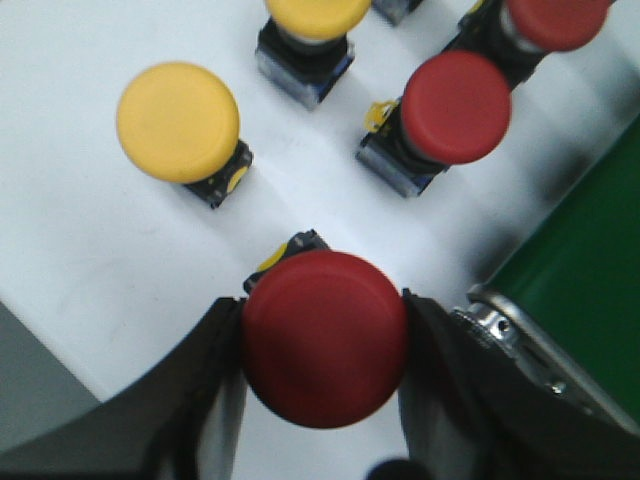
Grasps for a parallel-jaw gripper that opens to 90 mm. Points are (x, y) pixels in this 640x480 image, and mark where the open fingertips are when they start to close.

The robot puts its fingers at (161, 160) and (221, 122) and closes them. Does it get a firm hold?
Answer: No

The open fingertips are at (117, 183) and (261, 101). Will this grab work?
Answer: Yes

